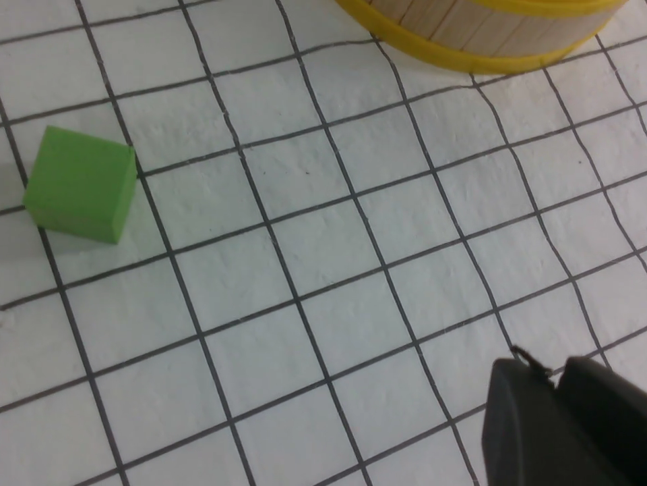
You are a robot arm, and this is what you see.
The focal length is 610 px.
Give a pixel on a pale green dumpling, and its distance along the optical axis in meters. pale green dumpling not visible
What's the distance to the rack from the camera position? no rack in view
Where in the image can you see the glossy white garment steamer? not found
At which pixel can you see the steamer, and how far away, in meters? (481, 40), 0.315 m
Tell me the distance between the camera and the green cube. 0.238 m
